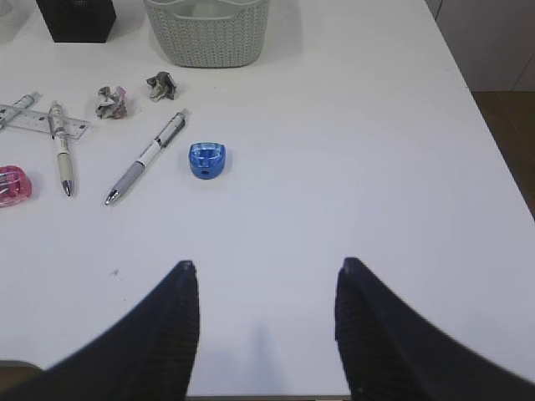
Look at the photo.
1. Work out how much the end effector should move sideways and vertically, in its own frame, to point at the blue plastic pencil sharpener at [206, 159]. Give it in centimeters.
5.4 centimeters to the left and 7.6 centimeters down
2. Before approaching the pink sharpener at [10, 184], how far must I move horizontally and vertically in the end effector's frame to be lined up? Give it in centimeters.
24.0 centimeters to the left and 9.1 centimeters down
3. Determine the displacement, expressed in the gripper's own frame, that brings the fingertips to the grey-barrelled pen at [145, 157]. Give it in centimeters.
12.0 centimeters to the left, 7.9 centimeters down and 30.7 centimeters forward
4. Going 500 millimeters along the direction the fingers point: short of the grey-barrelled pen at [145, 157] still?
nope
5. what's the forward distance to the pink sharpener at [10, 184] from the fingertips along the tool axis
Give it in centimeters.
~27.0 centimeters
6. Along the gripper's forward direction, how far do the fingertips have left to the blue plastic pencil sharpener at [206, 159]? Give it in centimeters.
~29.2 centimeters
